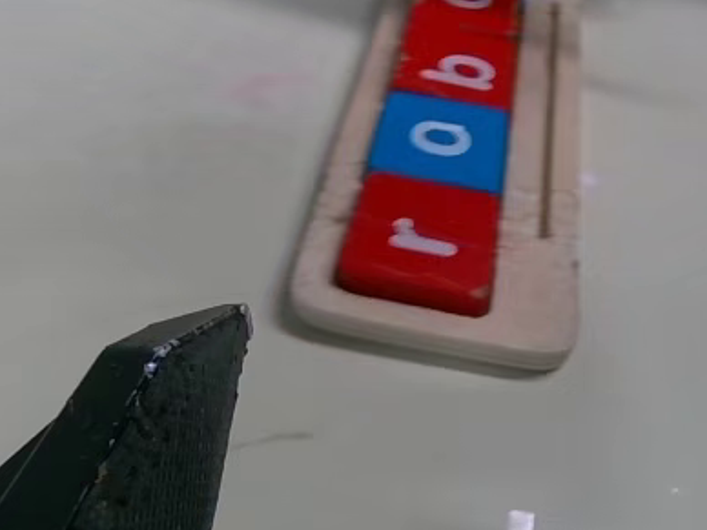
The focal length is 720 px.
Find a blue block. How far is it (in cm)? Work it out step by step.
Pixel: (427, 139)
Edge pixels: (378, 129), (505, 153)
Size in the image = sqrt((505 - 378)^2 + (153 - 129)^2) = 129 px
Actual size ≈ 3.2 cm
Depth = focal length * actual size / size in the image = 720 * 3.2 / 129 = 17.9 cm
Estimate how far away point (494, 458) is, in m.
0.142
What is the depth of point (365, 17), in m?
0.227
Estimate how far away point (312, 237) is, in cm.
16.0
